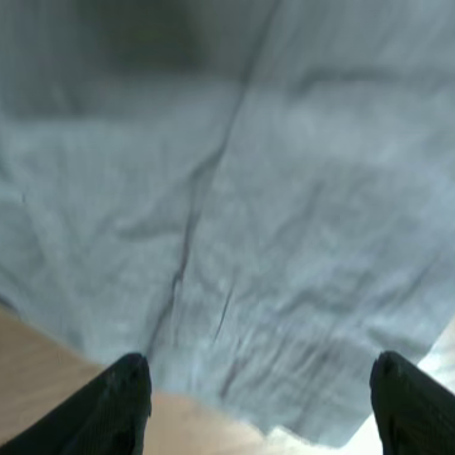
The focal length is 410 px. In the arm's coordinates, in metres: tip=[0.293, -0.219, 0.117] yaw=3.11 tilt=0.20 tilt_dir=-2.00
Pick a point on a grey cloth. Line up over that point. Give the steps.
Grey cloth: at (243, 210)
Going straight down, the gripper lands at: (242, 236)
Offset right in the image ≈ 0.001 m
Offset up in the image ≈ 0.013 m
Image right, in the arm's axes = (cos(yaw), sin(yaw)) = (cos(3.11), sin(3.11)) = (-1.000, 0.032)
Image up, in the arm's axes = (-sin(yaw), cos(yaw)) = (-0.032, -1.000)
Move = offset right · image right + offset up · image up = 0.001 · (-1.000, 0.032) + 0.013 · (-0.032, -1.000) = (-0.001, -0.013) m
Target = tip + move = (0.293, -0.219) + (-0.001, -0.013) = (0.292, -0.232) m
Length of the move = √((-0.001)² + (-0.013)²) = 0.013 m
Already lined up (within 0.02 m)? 0.013 < 0.02, so yes
